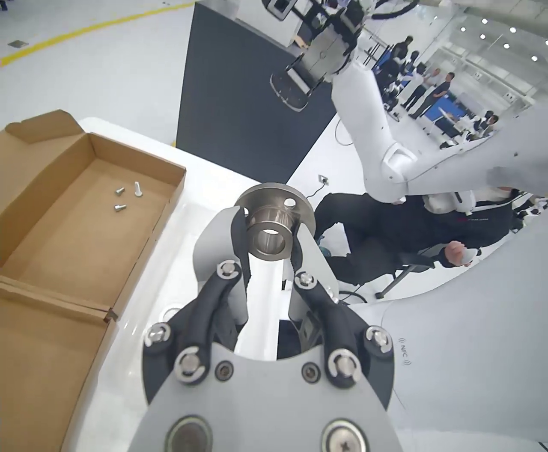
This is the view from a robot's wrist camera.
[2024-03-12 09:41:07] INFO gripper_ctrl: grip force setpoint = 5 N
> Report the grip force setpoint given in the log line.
The grip force setpoint is 5 N.
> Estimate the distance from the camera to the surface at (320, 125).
42.1 inches
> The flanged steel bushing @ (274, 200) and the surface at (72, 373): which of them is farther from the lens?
the surface at (72, 373)
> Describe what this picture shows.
A robot gripper holds a flanged metal part above a white surface, beside an open cardboard box with a few small metal pieces in it, while a white robot arm and several people appear in the background.
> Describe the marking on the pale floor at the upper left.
A yellow stripe runs across the floor.
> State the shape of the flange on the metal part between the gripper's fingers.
The flange is round, like a disc.
